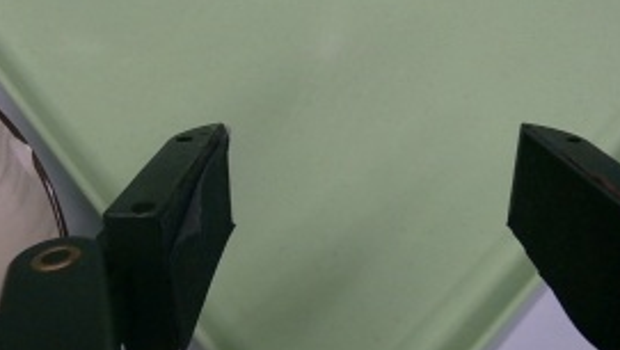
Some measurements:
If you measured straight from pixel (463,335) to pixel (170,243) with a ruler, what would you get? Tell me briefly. The distance of pixel (463,335) from pixel (170,243) is about 11.4 cm.
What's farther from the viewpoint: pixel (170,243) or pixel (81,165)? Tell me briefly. Given pixel (170,243) and pixel (81,165), the farther one from the lens is pixel (81,165).
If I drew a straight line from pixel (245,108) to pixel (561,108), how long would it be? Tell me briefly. The 3D distance between pixel (245,108) and pixel (561,108) comes to 12.2 cm.
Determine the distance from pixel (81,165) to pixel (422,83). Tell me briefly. The distance separating pixel (81,165) and pixel (422,83) is roughly 12.3 cm.
